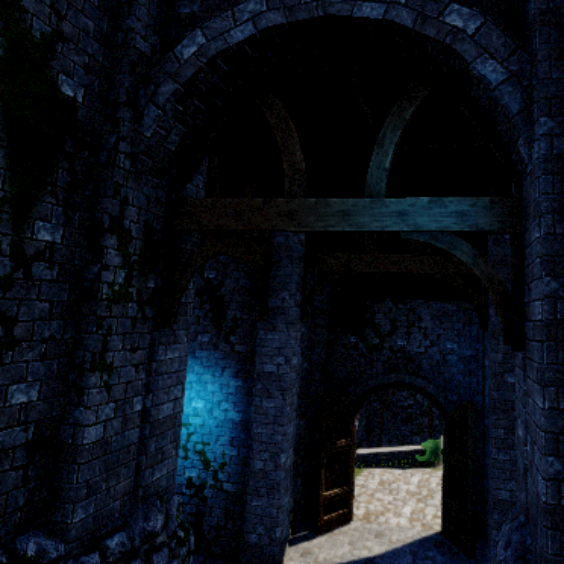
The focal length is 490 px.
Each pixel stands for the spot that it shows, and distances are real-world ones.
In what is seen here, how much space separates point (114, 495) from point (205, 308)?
22.2 feet

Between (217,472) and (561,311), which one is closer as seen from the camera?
(561,311)

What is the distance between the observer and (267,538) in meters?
11.4

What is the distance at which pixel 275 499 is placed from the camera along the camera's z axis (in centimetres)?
1136

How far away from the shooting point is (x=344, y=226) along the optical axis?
19.0 feet

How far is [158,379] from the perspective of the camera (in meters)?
6.68

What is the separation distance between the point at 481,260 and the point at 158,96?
423cm

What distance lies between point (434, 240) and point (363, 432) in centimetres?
2882

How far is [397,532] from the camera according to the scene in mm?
13205

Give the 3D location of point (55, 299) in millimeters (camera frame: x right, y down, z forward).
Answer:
(-2269, 135, 5386)

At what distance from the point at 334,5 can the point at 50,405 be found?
5.19 m

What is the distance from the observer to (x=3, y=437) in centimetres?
500

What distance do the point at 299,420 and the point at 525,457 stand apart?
8.75 m

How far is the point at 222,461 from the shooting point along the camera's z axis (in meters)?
12.2

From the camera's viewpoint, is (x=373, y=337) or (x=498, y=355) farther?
(x=373, y=337)

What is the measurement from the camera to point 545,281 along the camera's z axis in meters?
4.03

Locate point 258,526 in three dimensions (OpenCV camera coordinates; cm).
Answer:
(-40, 524, 1145)

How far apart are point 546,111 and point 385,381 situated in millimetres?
10467

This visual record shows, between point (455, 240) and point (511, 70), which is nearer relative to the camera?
point (511, 70)

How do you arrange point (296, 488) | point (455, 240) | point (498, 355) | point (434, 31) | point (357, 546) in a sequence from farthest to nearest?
point (296, 488)
point (357, 546)
point (498, 355)
point (455, 240)
point (434, 31)

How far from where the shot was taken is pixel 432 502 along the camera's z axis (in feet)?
50.1

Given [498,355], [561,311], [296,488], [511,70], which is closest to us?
[561,311]

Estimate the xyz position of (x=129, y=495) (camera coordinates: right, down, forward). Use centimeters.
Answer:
(-171, 244, 632)
